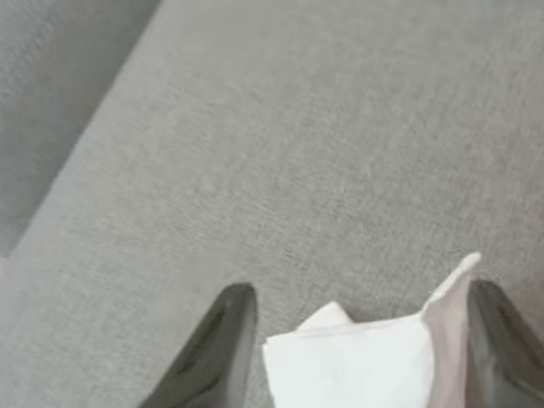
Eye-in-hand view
Question: Please determine whether the spot at (x=106, y=143) is closer to the camera than the spot at (x=363, y=226). Answer yes or no.
Answer: No

Question: How far is the spot at (x=236, y=135) from the spot at (x=363, y=226)? Use a full sentence.
Answer: Taking depth into account, the spot at (x=236, y=135) and the spot at (x=363, y=226) are 78 mm apart.

Question: Checking: how far is the spot at (x=106, y=143) from the spot at (x=27, y=344)? Use a full sentence.
Answer: The real-world distance between the spot at (x=106, y=143) and the spot at (x=27, y=344) is approximately 105 mm.

Question: In this picture, how far from the camera is the spot at (x=366, y=133)? Use a full sentence.
Answer: The range from the camera to the spot at (x=366, y=133) is 219 mm.

Question: Order the spot at (x=343, y=219) and the spot at (x=236, y=135) by distance to the camera: which is closest? Use a full sentence.
Answer: Out of the spot at (x=343, y=219) and the spot at (x=236, y=135), closest to the camera is the spot at (x=343, y=219).

